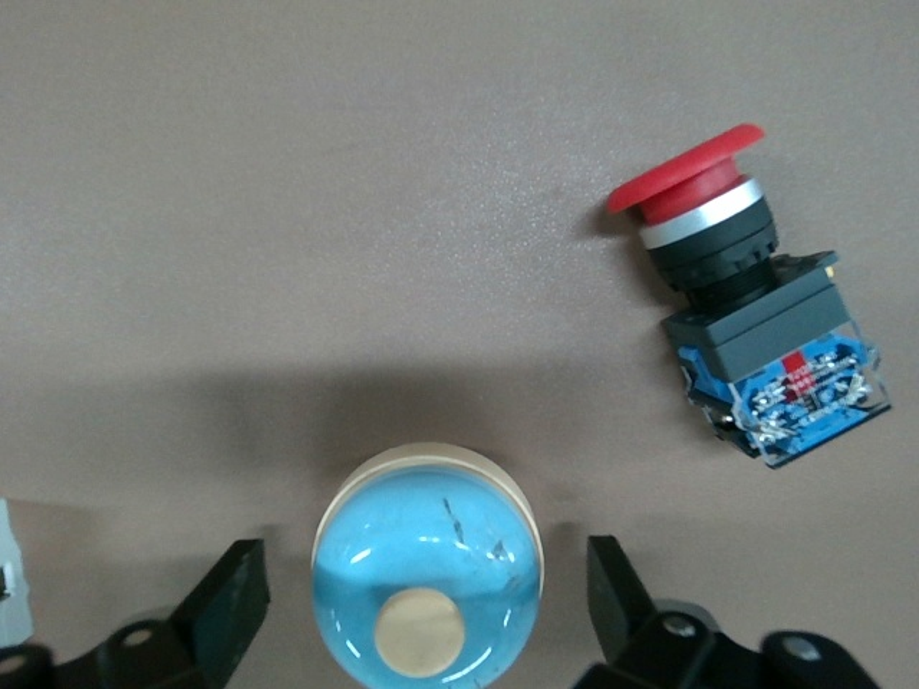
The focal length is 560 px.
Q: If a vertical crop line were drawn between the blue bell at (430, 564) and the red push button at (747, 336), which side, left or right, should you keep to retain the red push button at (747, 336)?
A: right
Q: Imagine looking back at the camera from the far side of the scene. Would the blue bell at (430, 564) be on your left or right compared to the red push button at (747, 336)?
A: right
